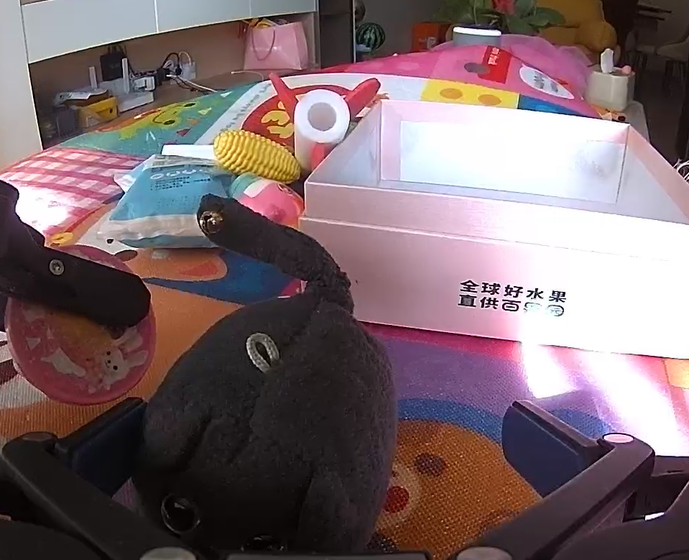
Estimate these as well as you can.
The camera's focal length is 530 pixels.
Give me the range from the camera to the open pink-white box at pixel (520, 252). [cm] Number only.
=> 22.2
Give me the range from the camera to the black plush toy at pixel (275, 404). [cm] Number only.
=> 10.4
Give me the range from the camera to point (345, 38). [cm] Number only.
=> 296.3
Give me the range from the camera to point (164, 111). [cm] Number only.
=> 58.2
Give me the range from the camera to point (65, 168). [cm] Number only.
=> 47.3
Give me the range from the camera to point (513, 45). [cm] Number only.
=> 93.7
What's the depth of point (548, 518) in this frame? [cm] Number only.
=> 6.5
